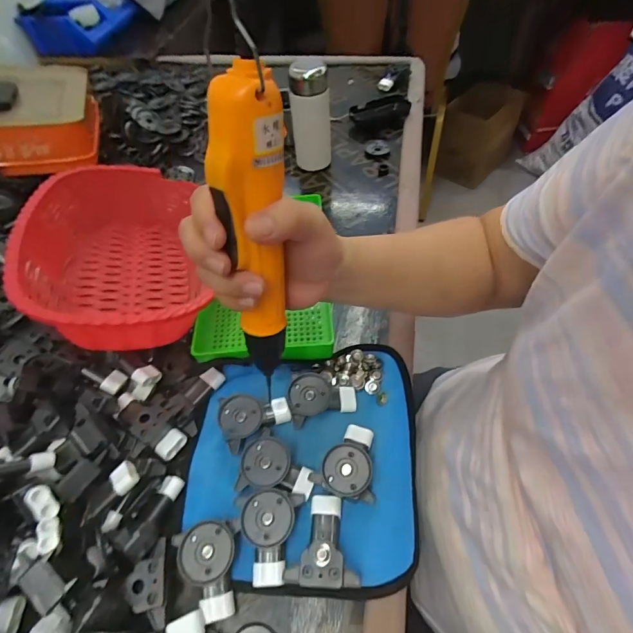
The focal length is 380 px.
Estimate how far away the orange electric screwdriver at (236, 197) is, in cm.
24.0
